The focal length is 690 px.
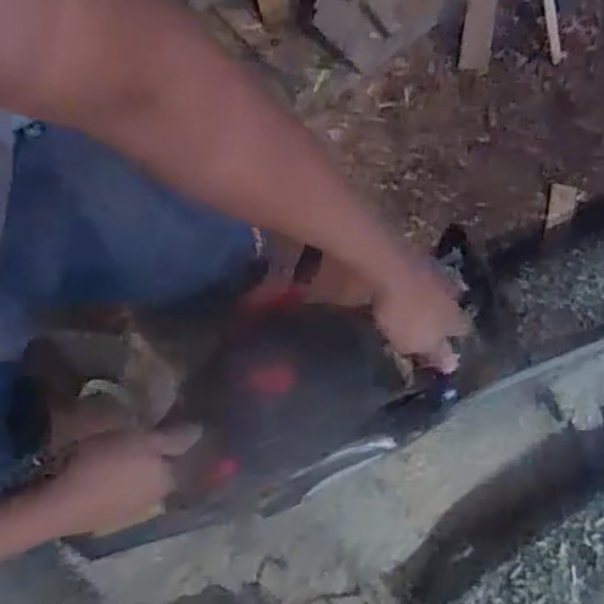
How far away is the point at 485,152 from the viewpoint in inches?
48.33

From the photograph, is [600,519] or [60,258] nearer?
[60,258]

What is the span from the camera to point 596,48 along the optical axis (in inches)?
47.58

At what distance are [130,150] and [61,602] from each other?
3.706 feet

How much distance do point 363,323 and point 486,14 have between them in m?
0.827

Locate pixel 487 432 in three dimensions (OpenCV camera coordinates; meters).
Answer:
(0.318, 0.223, 1.137)

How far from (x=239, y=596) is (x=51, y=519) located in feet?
3.934

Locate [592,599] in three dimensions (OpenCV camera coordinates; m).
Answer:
(0.396, 0.406, 0.890)

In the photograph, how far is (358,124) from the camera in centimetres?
122.2

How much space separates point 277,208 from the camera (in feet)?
1.382

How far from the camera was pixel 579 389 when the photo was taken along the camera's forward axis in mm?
1008

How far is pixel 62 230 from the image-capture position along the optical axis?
53.7 cm

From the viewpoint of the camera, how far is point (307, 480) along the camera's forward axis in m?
0.655

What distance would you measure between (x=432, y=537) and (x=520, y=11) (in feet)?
3.033

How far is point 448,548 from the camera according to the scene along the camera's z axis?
0.980m

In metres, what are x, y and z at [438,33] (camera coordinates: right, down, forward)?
(0.249, -0.480, 1.222)

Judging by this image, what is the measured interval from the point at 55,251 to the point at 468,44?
95.5 centimetres

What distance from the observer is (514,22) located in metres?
1.223

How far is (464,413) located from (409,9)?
70.7 cm
